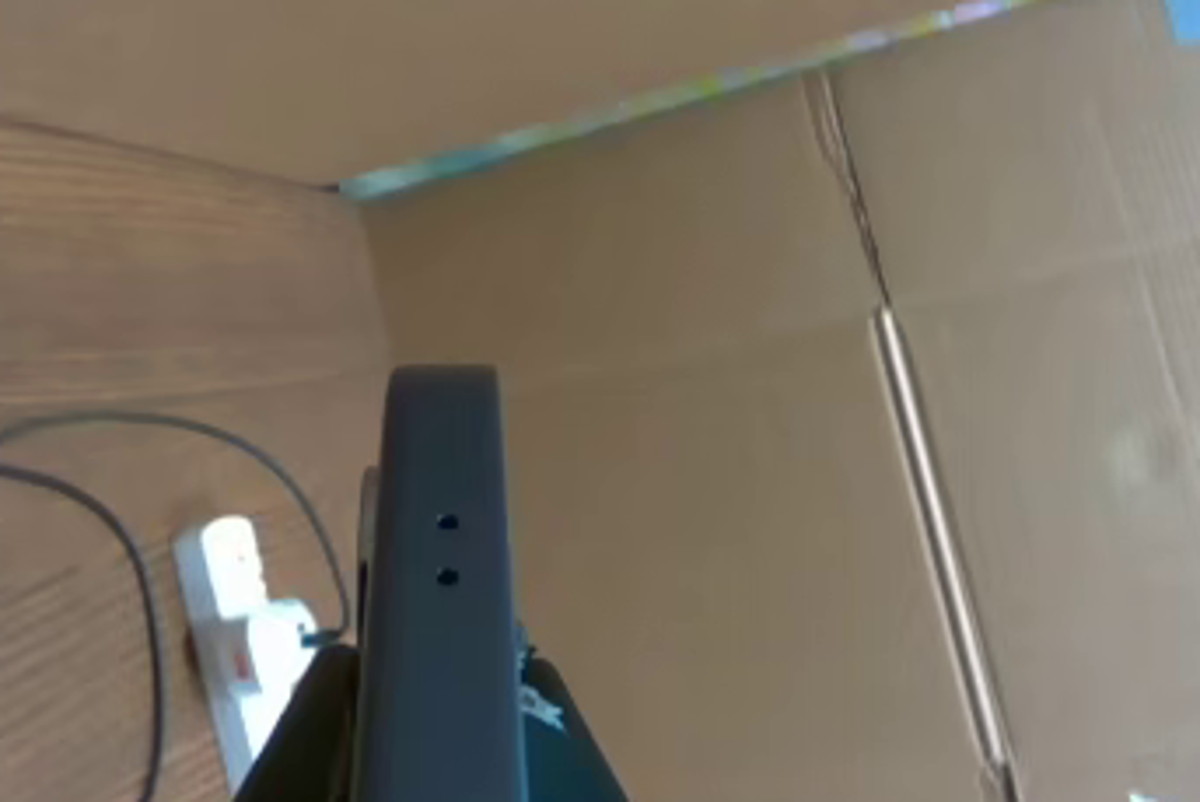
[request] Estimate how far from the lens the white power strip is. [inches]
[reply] About 26.4 in.
